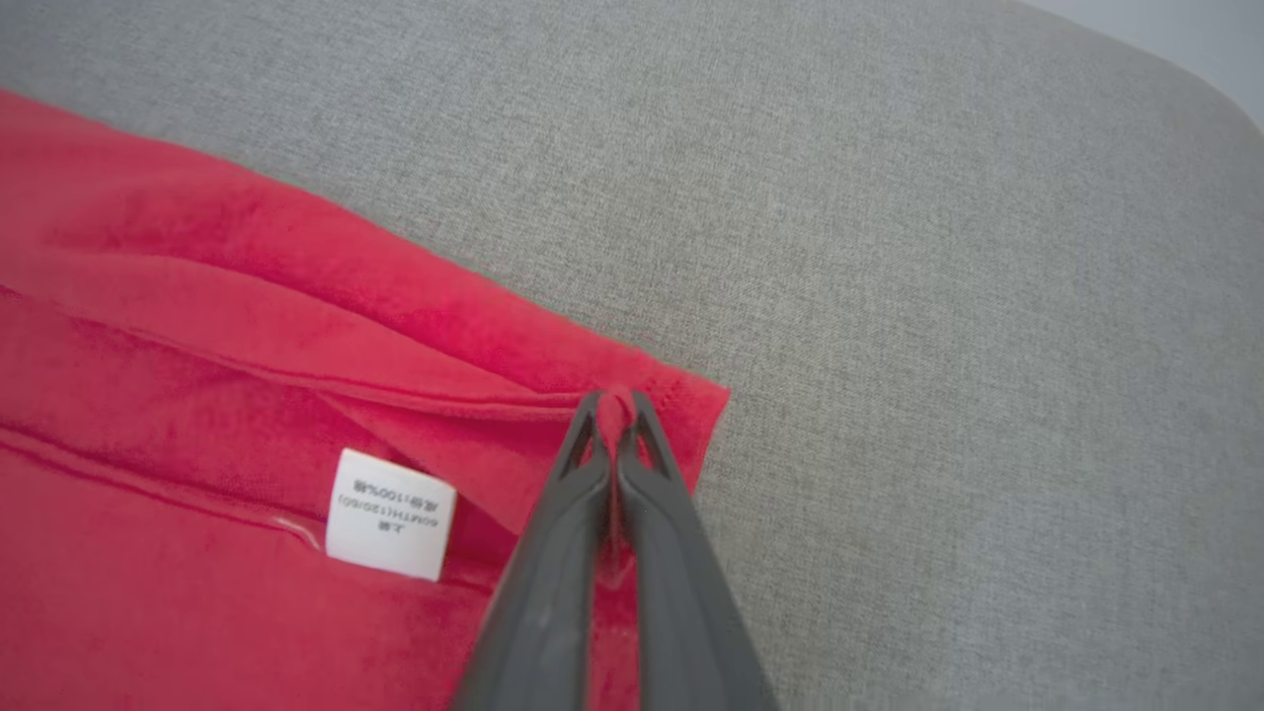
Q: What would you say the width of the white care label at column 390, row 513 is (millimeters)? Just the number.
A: 25
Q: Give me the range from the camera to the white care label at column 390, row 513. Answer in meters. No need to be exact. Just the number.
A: 0.10
